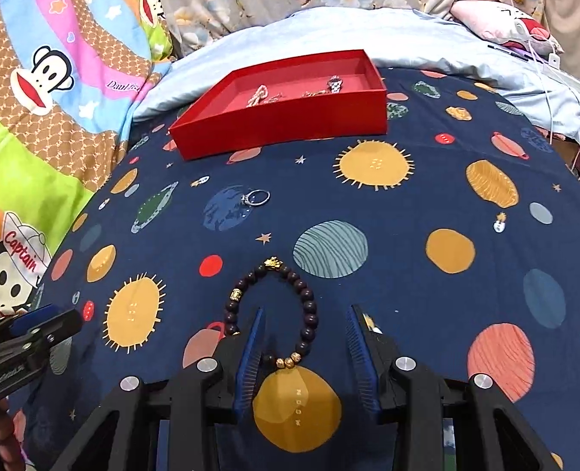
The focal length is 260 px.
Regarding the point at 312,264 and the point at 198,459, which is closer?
the point at 198,459

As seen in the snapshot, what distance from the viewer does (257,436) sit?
0.107 meters

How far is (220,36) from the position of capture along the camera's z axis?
3.247 feet

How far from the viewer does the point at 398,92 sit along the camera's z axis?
0.315 metres

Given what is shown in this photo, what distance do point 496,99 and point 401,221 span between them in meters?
0.334

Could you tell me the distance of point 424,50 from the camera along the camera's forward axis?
1.257ft

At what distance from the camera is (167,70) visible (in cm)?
73.1

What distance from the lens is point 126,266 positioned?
0.213 m

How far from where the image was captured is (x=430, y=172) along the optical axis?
198 mm

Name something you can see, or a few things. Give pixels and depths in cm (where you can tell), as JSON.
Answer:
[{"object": "silver ring", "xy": [257, 197]}, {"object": "beaded bracelet", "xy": [304, 304]}, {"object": "red tray", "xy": [287, 119], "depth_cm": 25.0}]

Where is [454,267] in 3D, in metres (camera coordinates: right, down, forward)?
(0.102, 0.019, 0.141)

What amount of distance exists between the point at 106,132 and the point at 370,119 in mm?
535

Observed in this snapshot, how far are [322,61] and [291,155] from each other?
0.864 feet

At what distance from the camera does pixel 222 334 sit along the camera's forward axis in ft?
0.499

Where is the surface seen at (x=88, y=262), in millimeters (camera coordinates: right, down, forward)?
(-229, 27, 235)

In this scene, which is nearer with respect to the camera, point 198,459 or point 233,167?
point 198,459

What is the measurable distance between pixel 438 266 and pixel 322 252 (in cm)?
7.6

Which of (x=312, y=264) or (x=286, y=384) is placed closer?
(x=286, y=384)
